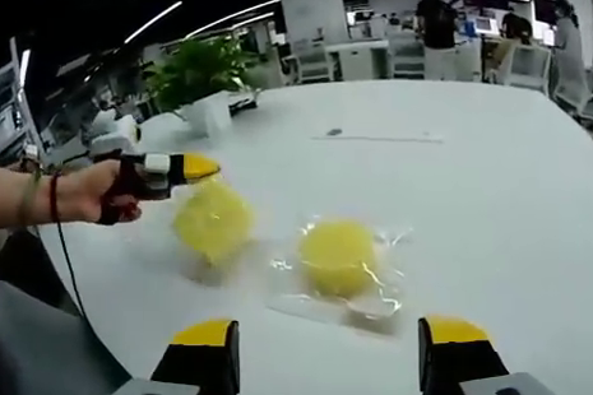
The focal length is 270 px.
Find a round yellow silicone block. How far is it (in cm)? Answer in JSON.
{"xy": [336, 250], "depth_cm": 26.9}
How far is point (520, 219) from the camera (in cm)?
29.5
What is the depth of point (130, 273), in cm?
34.0
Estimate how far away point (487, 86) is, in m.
0.851
